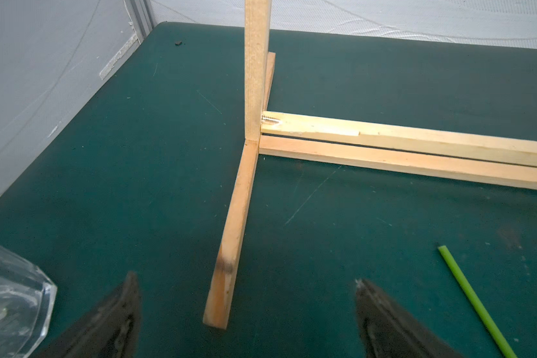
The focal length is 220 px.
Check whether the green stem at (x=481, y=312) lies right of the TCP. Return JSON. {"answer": true}
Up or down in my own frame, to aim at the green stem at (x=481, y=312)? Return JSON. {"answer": "down"}
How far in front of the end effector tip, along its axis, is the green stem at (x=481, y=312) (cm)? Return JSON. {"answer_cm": 1.8}
